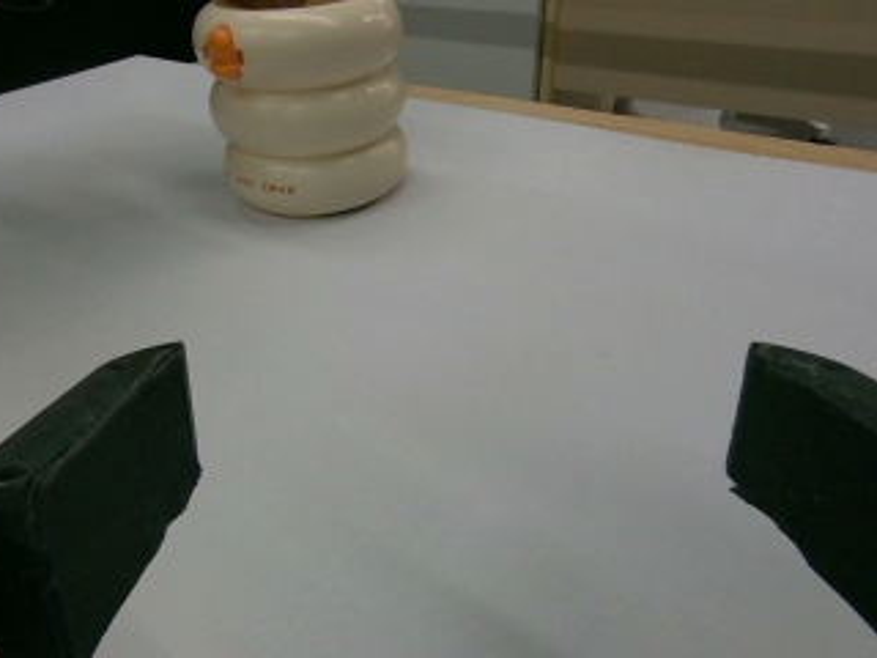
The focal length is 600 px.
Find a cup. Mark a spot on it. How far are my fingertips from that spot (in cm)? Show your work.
Where the fingertips would meet: at (454, 362), depth ≈ 11.2 cm
Cup: at (302, 105), depth ≈ 27.8 cm
Forward = object depth − fingertip depth = 27.8 − 11.2 = 16.6 cm
Right of the fingertips ≈ -5.8 cm
Down from the fingertips ≈ -11.1 cm
Total distance = √(forward² + right² + down²) = √(16.6² + (-5.8)² + (-11.1)²) = 20.8 cm
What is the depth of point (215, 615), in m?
0.149
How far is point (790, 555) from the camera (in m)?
0.153
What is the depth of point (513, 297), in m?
0.251
